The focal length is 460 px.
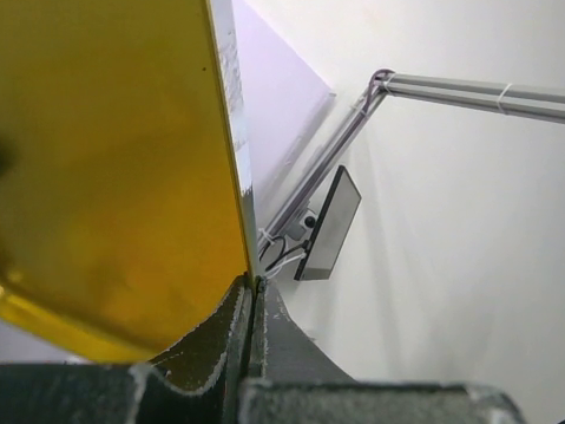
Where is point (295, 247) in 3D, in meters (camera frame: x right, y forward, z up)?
(0.023, 0.839, -0.065)

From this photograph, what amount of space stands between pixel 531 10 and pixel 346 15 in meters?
0.600

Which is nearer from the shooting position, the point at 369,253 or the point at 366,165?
the point at 366,165

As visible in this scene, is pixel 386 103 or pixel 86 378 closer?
pixel 86 378

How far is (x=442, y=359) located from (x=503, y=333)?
0.861 feet

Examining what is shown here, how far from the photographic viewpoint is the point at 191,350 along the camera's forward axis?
8.4 centimetres

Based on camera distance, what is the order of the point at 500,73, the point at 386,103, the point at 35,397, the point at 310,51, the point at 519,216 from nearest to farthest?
the point at 35,397 < the point at 310,51 < the point at 386,103 < the point at 500,73 < the point at 519,216

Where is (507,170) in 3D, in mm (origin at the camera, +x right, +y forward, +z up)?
(650, 1340, 118)

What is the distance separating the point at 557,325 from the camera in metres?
1.656

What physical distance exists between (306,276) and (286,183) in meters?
0.255

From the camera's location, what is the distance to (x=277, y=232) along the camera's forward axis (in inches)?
36.22

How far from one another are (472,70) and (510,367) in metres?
1.033

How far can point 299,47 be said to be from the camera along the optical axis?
0.955 m

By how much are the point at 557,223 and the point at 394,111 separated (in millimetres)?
795

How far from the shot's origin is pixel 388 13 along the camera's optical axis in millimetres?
1041

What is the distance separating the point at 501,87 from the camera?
0.634 metres

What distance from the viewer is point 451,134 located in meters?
1.206

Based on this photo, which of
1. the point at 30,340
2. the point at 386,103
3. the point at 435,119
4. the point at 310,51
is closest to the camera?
the point at 30,340

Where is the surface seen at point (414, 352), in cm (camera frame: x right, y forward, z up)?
(39.2, 135.8, -41.8)

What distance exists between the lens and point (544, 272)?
5.057 feet

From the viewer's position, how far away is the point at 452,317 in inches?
54.86

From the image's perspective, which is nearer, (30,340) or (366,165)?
(30,340)

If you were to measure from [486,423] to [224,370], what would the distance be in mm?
51
